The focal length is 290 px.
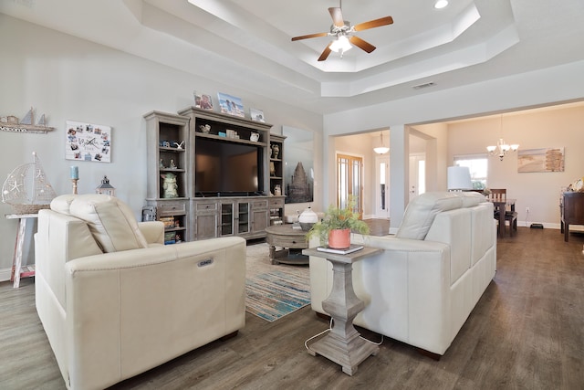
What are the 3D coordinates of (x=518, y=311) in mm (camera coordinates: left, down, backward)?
(-1886, 971, -2406)

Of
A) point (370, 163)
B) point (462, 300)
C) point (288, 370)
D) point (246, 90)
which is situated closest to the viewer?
point (288, 370)

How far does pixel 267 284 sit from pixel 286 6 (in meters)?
3.50

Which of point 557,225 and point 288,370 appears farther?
point 557,225

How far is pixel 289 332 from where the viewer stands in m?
2.07

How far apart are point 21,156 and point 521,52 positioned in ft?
21.8

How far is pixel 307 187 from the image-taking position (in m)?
7.00

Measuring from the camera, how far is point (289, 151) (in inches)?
257

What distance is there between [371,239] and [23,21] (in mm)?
4489

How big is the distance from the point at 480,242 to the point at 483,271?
312 millimetres

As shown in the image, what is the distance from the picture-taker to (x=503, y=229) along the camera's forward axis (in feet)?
20.2

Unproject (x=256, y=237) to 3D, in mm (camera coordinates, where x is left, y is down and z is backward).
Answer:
(634, 758, -5223)

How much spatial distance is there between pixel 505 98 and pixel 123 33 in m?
6.05

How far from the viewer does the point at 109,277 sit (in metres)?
1.37

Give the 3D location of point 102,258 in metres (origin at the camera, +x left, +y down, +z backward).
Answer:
(0.90, 0.31, -1.38)

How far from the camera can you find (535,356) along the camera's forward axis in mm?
1758

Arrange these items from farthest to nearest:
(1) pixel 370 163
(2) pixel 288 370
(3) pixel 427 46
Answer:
1. (1) pixel 370 163
2. (3) pixel 427 46
3. (2) pixel 288 370

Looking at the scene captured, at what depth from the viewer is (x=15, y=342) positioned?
1926 millimetres

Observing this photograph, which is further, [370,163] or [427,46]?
[370,163]

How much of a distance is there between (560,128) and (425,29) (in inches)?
218

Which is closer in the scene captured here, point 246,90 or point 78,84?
point 78,84

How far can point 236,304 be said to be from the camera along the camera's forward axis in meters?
1.89

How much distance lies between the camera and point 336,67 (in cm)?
540
